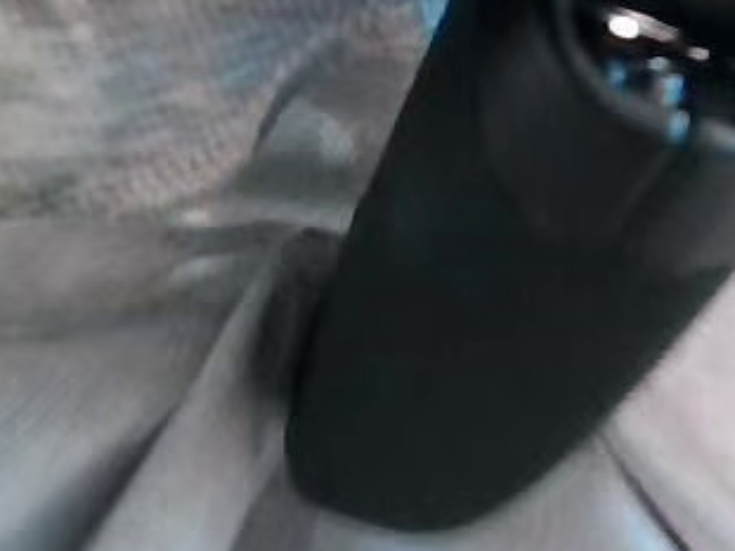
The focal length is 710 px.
Using depth, how far is the surface at <667, 334> from the surface at <440, 154>? I need it in centimeters. Number only.
3.1
If I'm looking through this camera, how far away is the surface at <388, 204>? I need it in centimeters. Number only.
7.5
Does the surface at <667, 334> lie beyond 3.4 cm of the camera? Return a boolean.
True
